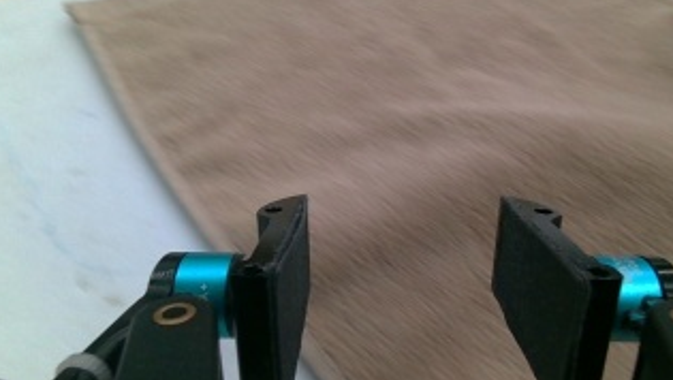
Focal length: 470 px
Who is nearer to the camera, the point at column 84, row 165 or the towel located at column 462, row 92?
The point at column 84, row 165.
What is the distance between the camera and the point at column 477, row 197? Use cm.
About 20.4cm.
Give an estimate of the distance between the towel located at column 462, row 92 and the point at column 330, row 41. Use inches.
About 3.1in.
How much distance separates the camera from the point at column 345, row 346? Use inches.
About 6.3in.
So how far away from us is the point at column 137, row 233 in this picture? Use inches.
About 7.3in.
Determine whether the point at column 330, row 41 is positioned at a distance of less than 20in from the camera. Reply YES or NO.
YES.
